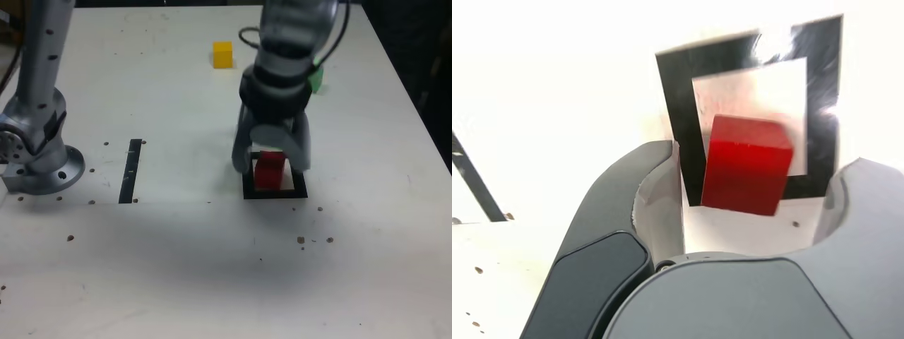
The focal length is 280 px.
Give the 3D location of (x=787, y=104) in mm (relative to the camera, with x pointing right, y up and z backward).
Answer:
(64, 37, -158)

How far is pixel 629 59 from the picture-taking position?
16.2 centimetres

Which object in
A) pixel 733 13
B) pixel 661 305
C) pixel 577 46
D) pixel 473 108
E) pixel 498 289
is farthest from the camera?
pixel 498 289

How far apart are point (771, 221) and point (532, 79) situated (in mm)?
190

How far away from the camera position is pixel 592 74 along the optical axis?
0.17m

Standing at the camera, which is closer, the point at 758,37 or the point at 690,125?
the point at 758,37

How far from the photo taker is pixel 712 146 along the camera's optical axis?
0.14 metres

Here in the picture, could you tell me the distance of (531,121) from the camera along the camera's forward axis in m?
0.19

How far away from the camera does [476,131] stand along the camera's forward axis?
20.7 centimetres

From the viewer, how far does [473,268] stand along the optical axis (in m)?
0.29

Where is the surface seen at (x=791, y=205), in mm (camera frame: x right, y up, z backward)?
(79, -25, -188)

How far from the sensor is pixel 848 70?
14.4 cm

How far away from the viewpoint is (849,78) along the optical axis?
14.6cm

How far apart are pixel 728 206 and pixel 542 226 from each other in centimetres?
17.6

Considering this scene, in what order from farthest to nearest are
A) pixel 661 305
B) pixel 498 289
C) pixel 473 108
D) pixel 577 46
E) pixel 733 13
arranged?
pixel 498 289
pixel 473 108
pixel 577 46
pixel 733 13
pixel 661 305

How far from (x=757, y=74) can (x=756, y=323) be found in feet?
0.44

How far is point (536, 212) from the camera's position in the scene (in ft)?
0.78

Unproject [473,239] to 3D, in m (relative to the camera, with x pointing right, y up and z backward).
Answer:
(-0.201, -0.069, -0.270)

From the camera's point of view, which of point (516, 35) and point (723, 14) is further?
point (516, 35)

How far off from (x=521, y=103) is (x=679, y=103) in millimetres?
110

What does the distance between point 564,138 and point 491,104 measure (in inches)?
2.23

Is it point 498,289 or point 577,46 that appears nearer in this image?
point 577,46

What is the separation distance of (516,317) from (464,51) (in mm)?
298
